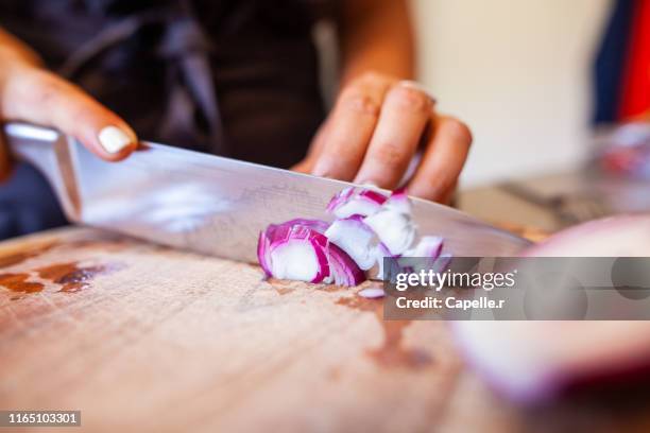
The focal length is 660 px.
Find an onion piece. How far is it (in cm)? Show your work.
Position in the image: (294, 250)
Endpoints: (258, 243), (327, 258)
Apparent size = √((327 - 258)² + (258 - 243)²) = 71 px
Real size ≈ 2.9 cm
Depth = focal length × real size / apparent size = 660 × 2.9 / 71 = 27.0 cm
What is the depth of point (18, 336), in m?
0.235
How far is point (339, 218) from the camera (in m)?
0.268
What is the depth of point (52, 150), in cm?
33.5
